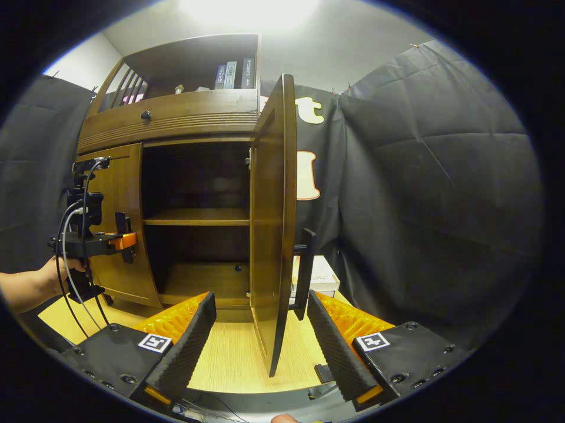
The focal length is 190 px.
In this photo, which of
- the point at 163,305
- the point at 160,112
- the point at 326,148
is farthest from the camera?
the point at 326,148

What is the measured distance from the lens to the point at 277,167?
0.583ft

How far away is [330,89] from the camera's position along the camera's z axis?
1.220 meters

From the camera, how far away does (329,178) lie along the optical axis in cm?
111.3

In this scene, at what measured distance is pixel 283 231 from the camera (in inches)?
6.35

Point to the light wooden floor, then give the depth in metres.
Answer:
[231,358], 0.328 metres

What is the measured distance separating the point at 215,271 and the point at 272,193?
2.097ft

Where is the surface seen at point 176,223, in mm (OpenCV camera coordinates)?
(-247, 31, 391)

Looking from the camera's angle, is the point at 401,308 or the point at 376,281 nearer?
the point at 401,308

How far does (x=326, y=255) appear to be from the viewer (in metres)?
1.154

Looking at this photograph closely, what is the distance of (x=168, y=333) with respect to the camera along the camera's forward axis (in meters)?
0.068

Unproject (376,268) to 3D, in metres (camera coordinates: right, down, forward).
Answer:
(0.454, 0.302, 0.786)

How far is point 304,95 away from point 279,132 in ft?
4.435

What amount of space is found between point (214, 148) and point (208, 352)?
0.637 m

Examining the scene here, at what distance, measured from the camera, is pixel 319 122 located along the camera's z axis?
1128 millimetres

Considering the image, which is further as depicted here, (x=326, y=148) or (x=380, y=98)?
(x=326, y=148)

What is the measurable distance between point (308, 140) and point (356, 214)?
22.78 inches

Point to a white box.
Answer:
(319, 276)

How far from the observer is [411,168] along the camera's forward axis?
0.654m
